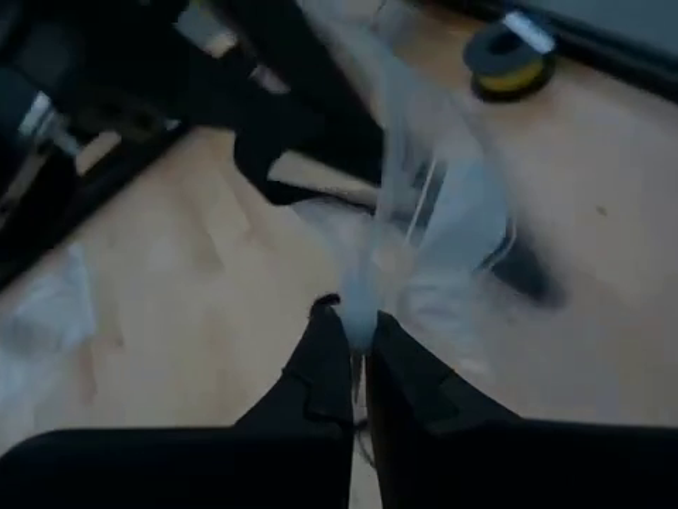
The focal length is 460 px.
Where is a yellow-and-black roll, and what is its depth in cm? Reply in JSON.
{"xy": [510, 68], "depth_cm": 35.6}
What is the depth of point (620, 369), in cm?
24.9
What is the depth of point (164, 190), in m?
0.56
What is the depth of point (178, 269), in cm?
47.4
